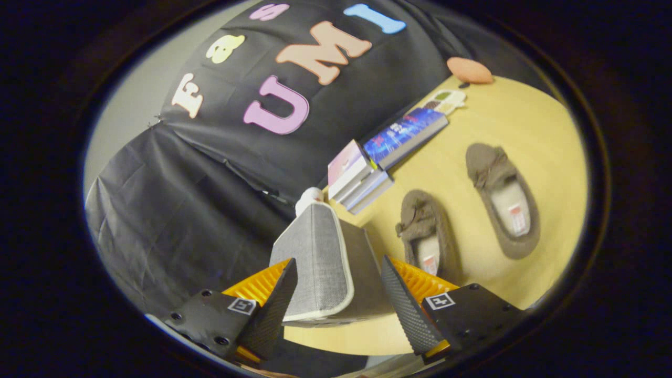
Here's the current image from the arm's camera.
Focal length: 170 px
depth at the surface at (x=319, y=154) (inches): 35.2
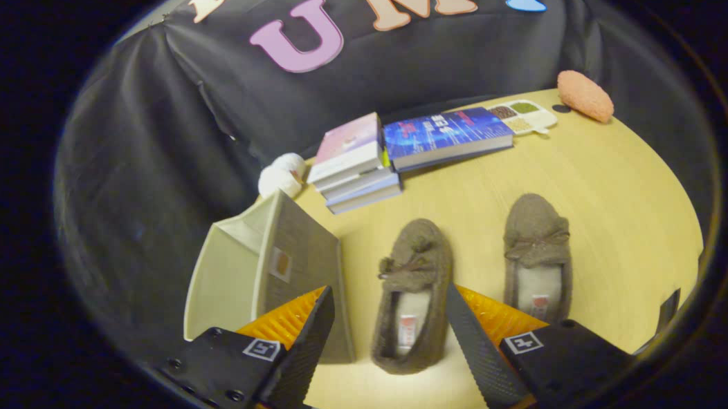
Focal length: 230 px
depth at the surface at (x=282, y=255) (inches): 10.0
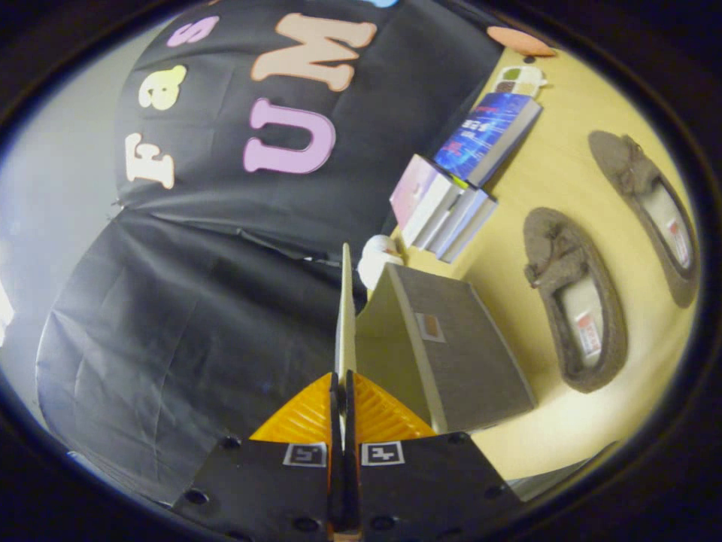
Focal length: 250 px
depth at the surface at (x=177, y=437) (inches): 15.8
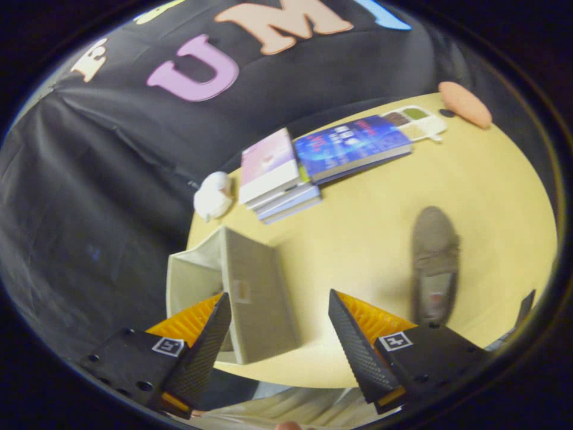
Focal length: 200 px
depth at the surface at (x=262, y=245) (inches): 15.7
